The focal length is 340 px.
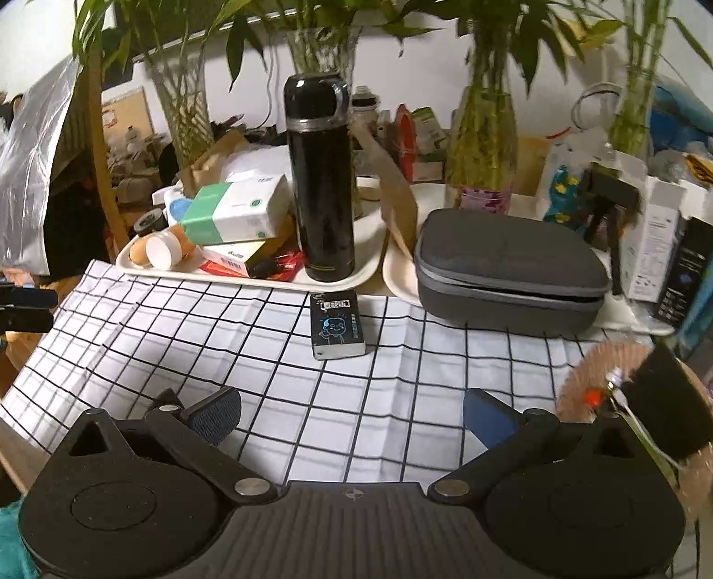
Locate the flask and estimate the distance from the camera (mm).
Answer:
(320, 183), 340 mm

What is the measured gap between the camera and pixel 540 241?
1.111ft

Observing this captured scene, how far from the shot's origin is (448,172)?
1.576ft

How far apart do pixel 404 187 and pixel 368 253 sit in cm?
9.9

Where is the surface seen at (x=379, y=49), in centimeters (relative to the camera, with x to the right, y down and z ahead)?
(6.4, -66.7, 77.3)

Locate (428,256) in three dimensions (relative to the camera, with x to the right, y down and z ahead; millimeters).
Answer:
(70, -32, 327)

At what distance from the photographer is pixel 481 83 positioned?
0.378m

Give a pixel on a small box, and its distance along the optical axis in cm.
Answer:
(336, 327), 33.2 cm

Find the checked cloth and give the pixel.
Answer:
[249, 337]

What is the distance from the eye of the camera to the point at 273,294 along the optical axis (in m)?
0.410

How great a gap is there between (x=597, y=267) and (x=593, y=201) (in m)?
0.143

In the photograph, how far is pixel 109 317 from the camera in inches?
15.54

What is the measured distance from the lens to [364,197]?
588 mm

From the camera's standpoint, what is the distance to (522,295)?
293 millimetres

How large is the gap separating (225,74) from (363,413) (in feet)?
3.663

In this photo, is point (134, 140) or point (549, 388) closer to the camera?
point (549, 388)

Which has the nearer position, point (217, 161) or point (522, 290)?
point (522, 290)

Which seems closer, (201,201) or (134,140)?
(201,201)

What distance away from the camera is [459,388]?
0.985ft

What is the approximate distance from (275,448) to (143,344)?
0.736 feet
